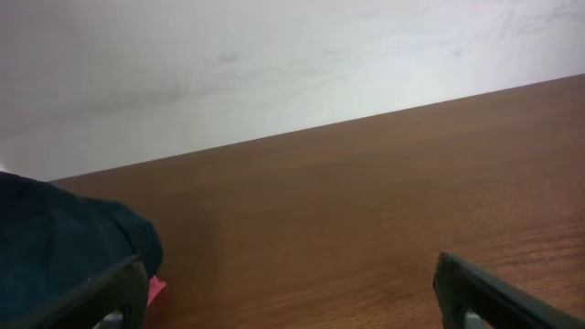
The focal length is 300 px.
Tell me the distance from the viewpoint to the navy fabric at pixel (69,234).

23.0cm

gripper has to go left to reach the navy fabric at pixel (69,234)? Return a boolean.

true

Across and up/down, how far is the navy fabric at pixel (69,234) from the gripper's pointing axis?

17.4cm left; 7.8cm down

